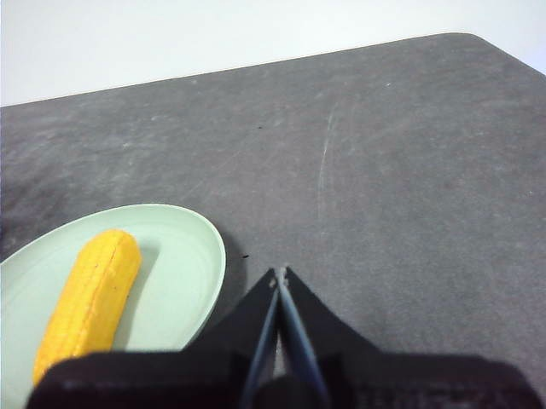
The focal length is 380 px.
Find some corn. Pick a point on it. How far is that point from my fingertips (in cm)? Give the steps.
Where the fingertips would meet: pixel (279, 277), depth ≈ 13.4 cm
Corn: pixel (90, 298), depth ≈ 24.8 cm
Forward = object depth - fingertip depth = 24.8 - 13.4 = 11.4 cm
Right of the fingertips ≈ -12.2 cm
Down from the fingertips ≈ 3.5 cm
Distance = √(forward² + right² + down²) = √(11.4² + (-12.2)² + 3.5²) = 17.1 cm
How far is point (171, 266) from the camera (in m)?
0.312
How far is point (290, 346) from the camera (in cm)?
10.3
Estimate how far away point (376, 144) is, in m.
0.427
